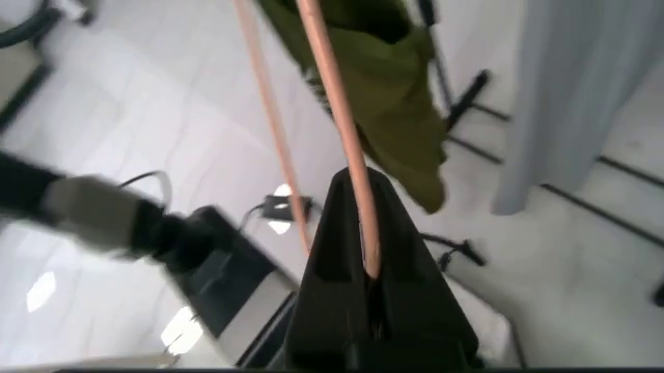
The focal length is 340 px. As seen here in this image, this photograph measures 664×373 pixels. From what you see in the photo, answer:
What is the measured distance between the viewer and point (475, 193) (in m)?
1.08

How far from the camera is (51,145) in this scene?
7.915 feet

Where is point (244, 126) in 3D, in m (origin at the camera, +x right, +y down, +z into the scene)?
(-0.429, -0.293, 1.659)

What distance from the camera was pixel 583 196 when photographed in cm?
94.2

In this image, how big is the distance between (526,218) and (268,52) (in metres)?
1.47

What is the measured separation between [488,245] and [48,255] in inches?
94.44

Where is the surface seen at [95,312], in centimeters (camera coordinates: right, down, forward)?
(-117.4, 63.0, 165.3)

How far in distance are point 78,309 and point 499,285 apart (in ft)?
6.47

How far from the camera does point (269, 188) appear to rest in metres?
1.46

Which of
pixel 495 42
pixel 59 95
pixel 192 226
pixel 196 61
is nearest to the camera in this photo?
pixel 192 226

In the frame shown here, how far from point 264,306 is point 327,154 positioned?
0.97 metres

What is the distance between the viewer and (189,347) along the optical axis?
136.2cm

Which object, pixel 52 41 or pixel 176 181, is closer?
pixel 176 181

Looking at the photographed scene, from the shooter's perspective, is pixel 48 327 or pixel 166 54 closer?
pixel 48 327

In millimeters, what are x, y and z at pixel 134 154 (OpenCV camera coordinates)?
(-1149, -183, 1947)

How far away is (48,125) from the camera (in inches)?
100.87

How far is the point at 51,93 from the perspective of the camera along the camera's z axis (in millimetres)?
2776

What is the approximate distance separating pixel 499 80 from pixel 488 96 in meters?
0.07

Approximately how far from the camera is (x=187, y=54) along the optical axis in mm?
2122

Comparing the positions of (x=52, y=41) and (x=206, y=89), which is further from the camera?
(x=52, y=41)

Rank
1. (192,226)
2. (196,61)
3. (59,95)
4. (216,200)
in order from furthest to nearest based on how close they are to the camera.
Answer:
(59,95), (196,61), (216,200), (192,226)

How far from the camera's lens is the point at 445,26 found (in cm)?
136.6

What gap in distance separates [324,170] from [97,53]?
2.54 metres
